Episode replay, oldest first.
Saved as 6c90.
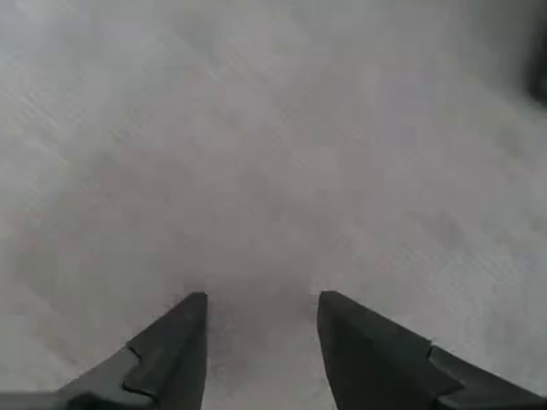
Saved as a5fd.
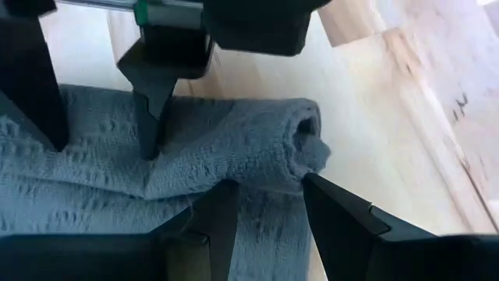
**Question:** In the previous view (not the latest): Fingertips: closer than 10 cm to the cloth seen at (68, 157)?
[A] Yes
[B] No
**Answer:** A

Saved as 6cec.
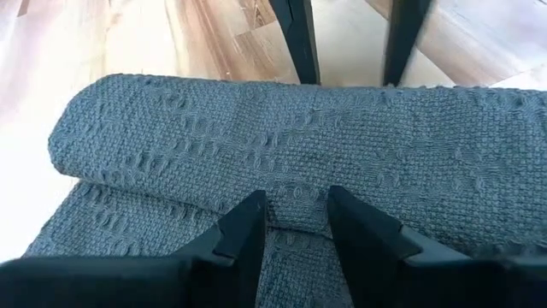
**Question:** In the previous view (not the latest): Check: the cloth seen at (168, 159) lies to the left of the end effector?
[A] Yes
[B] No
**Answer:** A

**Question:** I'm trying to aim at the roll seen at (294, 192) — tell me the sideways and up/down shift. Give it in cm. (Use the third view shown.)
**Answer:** left: 0.3 cm, then up: 0.8 cm

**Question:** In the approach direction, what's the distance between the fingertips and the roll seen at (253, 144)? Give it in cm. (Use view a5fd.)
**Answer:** 0.9 cm

